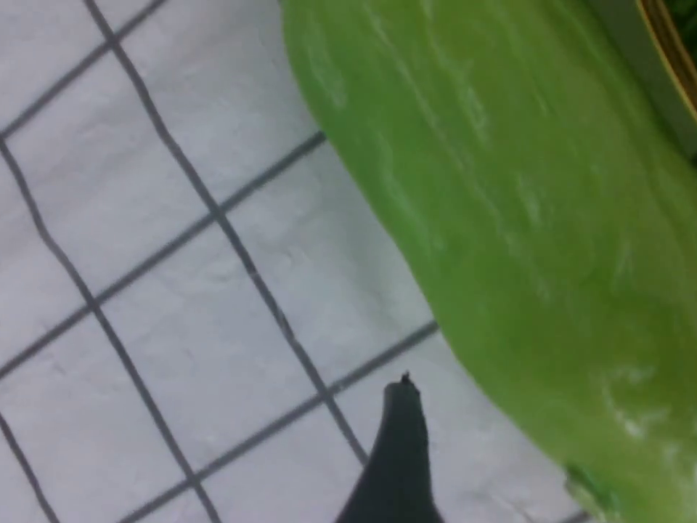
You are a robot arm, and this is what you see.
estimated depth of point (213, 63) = 17.8 cm.
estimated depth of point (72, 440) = 18.3 cm.
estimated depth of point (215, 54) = 17.8 cm.
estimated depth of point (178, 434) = 17.6 cm.
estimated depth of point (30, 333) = 18.7 cm.
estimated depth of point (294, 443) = 17.0 cm.
